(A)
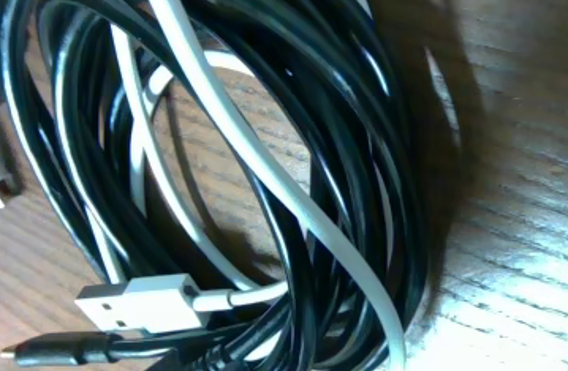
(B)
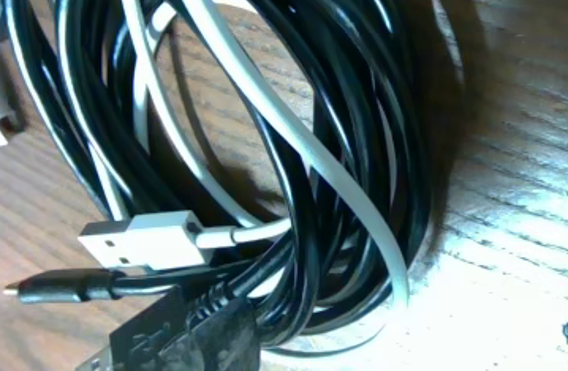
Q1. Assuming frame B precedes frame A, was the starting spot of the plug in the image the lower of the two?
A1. no

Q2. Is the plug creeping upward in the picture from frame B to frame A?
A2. no

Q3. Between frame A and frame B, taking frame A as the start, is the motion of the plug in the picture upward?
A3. yes

